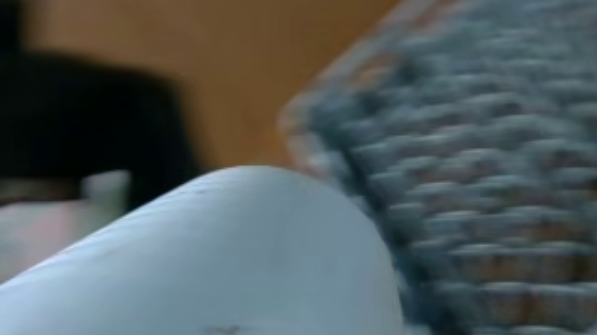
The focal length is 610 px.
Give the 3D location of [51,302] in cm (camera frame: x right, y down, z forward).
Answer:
(-2.9, 1.7, 8.0)

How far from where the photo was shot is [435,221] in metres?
0.589

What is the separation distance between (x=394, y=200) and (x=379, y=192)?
0.030 meters

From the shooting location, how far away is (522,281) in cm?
47.6

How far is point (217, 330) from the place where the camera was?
0.076m

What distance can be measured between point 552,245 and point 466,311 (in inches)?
3.63

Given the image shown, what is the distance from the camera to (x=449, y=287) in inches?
20.75

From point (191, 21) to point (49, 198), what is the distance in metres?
0.635

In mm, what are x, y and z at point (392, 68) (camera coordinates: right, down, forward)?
(114, -117, 733)

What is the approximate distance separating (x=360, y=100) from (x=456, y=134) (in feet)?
0.473

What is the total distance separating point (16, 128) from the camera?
0.238 metres

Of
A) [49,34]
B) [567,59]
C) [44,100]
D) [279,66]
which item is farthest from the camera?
[279,66]

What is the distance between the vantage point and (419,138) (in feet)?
2.250

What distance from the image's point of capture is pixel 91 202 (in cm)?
26.5

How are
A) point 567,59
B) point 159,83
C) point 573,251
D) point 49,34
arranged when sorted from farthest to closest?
point 49,34 → point 567,59 → point 573,251 → point 159,83

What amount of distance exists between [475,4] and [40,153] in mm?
588

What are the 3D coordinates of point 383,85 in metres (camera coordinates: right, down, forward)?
(0.104, -0.098, 0.741)

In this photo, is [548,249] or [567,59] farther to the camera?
[567,59]

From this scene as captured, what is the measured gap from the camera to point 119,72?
0.255m

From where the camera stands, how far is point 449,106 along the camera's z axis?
68.3 cm

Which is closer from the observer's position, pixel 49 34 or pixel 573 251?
pixel 573 251

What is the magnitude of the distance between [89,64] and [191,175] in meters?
0.056

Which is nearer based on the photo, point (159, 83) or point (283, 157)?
point (159, 83)
